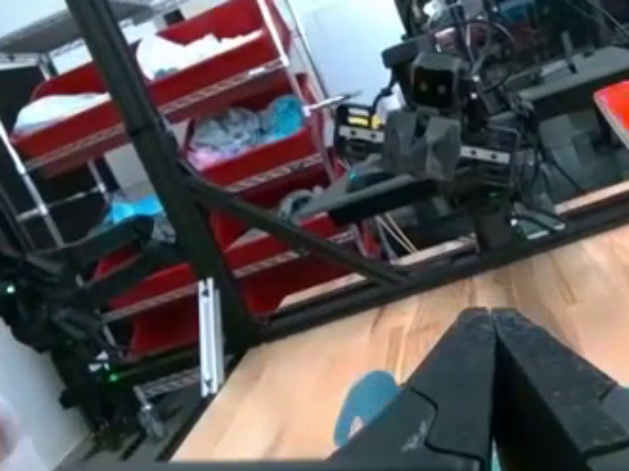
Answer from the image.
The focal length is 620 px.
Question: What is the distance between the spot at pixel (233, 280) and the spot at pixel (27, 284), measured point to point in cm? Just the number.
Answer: 26.2

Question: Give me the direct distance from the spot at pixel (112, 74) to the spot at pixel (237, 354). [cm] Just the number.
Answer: 38.0

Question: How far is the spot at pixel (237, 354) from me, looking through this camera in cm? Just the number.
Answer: 85.2

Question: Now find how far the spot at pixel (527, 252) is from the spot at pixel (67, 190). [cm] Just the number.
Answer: 258.2

